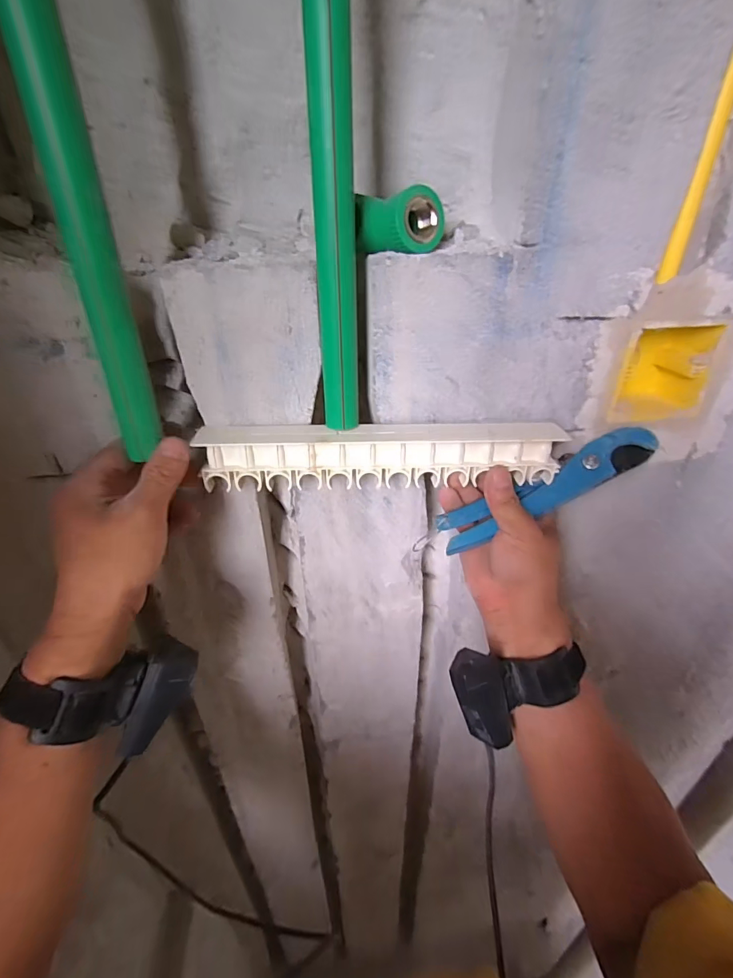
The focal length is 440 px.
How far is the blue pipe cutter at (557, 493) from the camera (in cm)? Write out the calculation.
Edges: (449, 539), (656, 436)
Physical size across the line of sight ≈ 19.0 cm
Apparent size = √((656 - 449)² + (539 - 436)²) = 231 px
Depth = focal length × physical size / apparent size = 440 × 19.0 / 231 = 36.2 cm
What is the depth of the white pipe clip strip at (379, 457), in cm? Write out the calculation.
Edges: (190, 445), (570, 440)
Physical size across the line of sight ≈ 29.2 cm
Apparent size = √((570 - 190)² + (445 - 440)²) = 380 px
Depth = focal length × physical size / apparent size = 440 × 29.2 / 380 = 33.8 cm
